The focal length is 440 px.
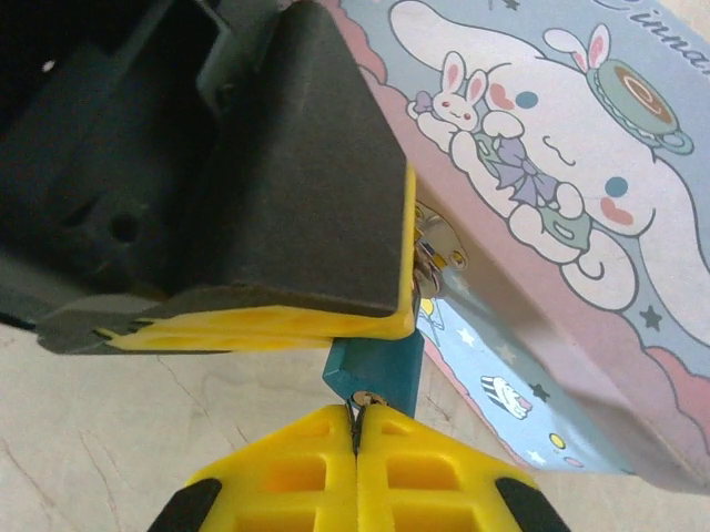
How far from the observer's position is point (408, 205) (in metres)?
0.082

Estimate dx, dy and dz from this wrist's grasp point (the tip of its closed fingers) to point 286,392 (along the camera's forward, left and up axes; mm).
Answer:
(62, 24, -9)

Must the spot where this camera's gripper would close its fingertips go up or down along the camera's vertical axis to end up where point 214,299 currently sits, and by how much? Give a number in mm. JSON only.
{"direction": "up", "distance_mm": 31}

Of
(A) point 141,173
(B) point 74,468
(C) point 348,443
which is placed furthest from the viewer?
(B) point 74,468

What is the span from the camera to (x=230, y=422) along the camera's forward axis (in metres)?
0.147

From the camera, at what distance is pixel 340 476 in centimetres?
6.5

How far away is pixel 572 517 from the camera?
0.154 meters

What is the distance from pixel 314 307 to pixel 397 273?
0.020m

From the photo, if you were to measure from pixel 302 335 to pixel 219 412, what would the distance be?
0.285 feet

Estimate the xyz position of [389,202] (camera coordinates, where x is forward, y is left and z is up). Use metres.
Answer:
(0.077, -0.007, 0.011)

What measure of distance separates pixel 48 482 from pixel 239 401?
0.060 metres

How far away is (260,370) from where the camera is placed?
0.511 ft

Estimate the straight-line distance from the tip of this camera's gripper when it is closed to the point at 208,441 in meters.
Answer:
0.074

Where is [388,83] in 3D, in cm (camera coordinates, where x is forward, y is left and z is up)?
(11.4, -1.0, 4.9)

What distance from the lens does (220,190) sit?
55 mm

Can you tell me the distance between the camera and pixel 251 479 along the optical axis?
0.213ft

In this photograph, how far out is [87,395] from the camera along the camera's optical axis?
14.3cm

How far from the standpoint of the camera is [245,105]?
0.061m

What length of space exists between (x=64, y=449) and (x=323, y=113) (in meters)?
0.137

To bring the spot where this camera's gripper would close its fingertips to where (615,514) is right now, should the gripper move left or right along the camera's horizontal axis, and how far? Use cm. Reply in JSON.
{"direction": "right", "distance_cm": 9.5}

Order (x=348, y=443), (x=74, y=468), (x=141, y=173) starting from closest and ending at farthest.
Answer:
(x=141, y=173)
(x=348, y=443)
(x=74, y=468)

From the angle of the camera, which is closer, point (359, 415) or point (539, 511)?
point (539, 511)

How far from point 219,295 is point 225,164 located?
17 millimetres

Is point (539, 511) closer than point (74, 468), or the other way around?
point (539, 511)

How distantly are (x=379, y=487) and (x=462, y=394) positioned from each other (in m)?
0.109

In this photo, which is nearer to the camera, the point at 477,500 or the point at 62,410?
the point at 477,500

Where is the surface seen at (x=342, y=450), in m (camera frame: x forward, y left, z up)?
(0.072, 0.001, -0.030)
